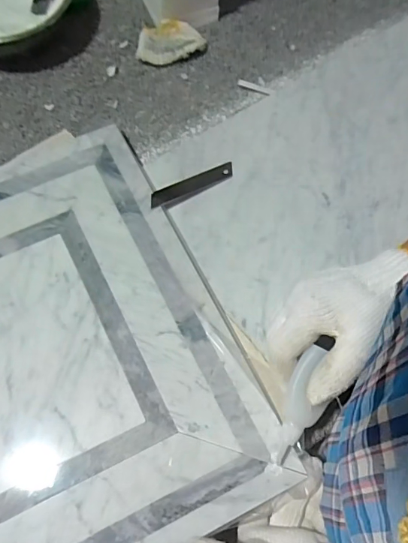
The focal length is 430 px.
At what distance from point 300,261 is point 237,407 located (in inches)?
6.40

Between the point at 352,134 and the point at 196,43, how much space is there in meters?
0.219

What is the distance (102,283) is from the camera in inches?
15.92

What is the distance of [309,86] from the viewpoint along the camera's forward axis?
1.757 ft

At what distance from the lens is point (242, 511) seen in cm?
32.1

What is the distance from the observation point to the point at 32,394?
0.357m

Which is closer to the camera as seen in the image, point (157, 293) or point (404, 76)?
point (157, 293)

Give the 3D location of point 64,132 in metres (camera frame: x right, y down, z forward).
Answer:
(-0.154, -0.150, 0.495)

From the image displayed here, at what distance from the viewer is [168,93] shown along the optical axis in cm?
53.9

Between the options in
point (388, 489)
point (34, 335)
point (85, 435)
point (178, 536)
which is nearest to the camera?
point (388, 489)

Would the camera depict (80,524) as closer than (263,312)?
Yes

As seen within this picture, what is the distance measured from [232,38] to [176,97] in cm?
11.9

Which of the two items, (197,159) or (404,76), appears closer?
(197,159)

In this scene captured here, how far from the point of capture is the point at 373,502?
0.708ft

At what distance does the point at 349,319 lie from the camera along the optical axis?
311mm

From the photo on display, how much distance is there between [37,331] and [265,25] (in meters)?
0.475

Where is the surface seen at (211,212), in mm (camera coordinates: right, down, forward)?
(8, -58, 455)

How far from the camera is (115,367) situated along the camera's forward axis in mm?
369

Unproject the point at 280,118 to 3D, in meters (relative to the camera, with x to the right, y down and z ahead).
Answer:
(0.086, -0.170, 0.514)

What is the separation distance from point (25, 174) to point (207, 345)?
26.1 cm

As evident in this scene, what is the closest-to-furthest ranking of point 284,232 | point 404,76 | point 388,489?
1. point 388,489
2. point 284,232
3. point 404,76

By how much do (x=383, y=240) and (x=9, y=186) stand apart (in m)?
0.385

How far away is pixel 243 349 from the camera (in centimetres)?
38.3
